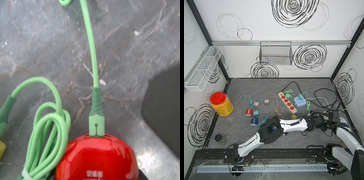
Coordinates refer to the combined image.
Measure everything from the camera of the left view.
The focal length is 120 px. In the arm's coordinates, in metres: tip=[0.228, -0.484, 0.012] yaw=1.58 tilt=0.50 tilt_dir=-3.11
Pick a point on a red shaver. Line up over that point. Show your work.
Red shaver: at (96, 164)
Spot straight below the gripper: (97, 173)
Offset right in the image ≈ 0.000 m
Offset up in the image ≈ 0.018 m
Image right, in the arm's axes = (cos(yaw), sin(yaw)) = (cos(1.58), sin(1.58)) = (-0.009, 1.000)
Image up, in the arm's axes = (-sin(yaw), cos(yaw)) = (-1.000, -0.009)
Move = offset right * image right + offset up * image up = 0.000 * (-0.009, 1.000) + 0.018 * (-1.000, -0.009) = (-0.018, 0.000) m
New position = tip + move = (0.228, -0.484) + (-0.018, 0.000) = (0.210, -0.484) m
Length of the move = sqrt((-0.018)^2 + 0.000^2) = 0.018 m
Lined up before moving (within 0.02 m)? 0.018 < 0.02, so yes
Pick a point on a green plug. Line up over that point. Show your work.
Green plug: at (96, 120)
Spot straight below the gripper: (97, 173)
Offset right in the image ≈ 0.000 m
Offset up in the image ≈ 0.041 m
Image right, in the arm's axes = (cos(yaw), sin(yaw)) = (cos(1.58), sin(1.58)) = (-0.009, 1.000)
Image up, in the arm's axes = (-sin(yaw), cos(yaw)) = (-1.000, -0.009)
Move = offset right * image right + offset up * image up = 0.000 * (-0.009, 1.000) + 0.041 * (-1.000, -0.009) = (-0.041, 0.000) m
New position = tip + move = (0.228, -0.484) + (-0.041, 0.000) = (0.187, -0.484) m
Length of the move = sqrt((-0.041)^2 + 0.000^2) = 0.041 m
Lined up before moving (within 0.02 m)? 0.041 >= 0.02, so no
